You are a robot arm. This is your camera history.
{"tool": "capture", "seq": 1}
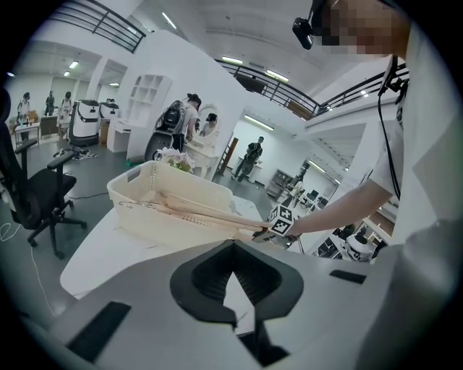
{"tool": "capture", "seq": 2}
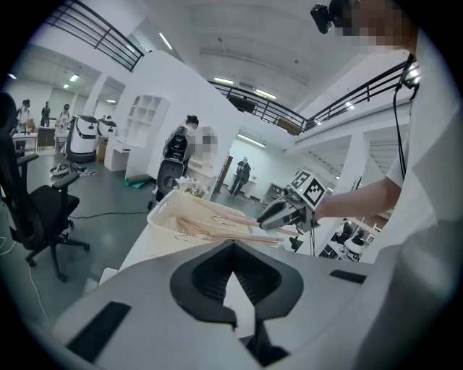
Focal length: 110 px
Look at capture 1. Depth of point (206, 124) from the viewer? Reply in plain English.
From the lens, point (206, 124) is about 1.89 m away.
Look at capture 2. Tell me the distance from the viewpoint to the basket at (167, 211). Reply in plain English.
Relative to the camera, the basket at (167, 211) sits at a depth of 0.42 m.
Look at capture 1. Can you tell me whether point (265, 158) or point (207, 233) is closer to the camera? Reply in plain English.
Comparing how far point (265, 158) and point (207, 233) are from the camera, the nearer is point (207, 233).
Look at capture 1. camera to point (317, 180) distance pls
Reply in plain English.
The image puts point (317, 180) at a depth of 4.25 m.
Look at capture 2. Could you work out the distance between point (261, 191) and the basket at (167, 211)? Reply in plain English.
A string stretched from point (261, 191) to the basket at (167, 211) would measure 4.50 m.
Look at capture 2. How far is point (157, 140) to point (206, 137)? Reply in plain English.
Point (206, 137) lies at a distance from point (157, 140) of about 1.20 m.
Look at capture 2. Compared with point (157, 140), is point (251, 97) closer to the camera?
Nope.
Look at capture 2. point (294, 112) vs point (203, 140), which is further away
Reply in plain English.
For point (294, 112) versus point (203, 140), the deeper object is point (294, 112).
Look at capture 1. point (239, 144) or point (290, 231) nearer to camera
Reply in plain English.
From the camera's viewpoint, the closer of point (239, 144) and point (290, 231) is point (290, 231).
